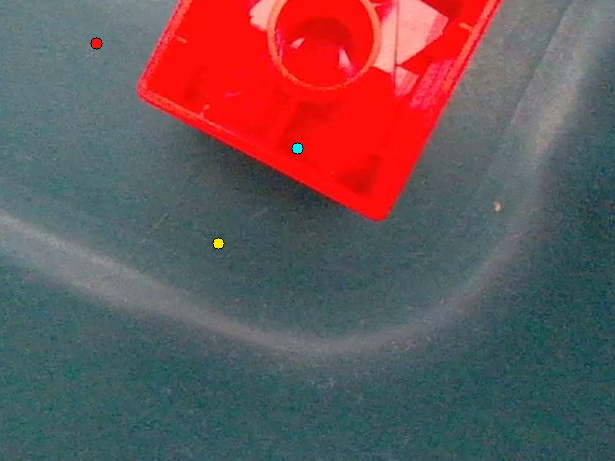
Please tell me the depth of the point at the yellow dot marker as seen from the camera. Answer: 0.090 meters.
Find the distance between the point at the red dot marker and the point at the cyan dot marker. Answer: About 0.038 meters apart.
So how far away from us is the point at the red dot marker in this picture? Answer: Maybe 0.087 meters.
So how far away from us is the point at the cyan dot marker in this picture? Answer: Roughly 0.074 meters from the viewpoint.
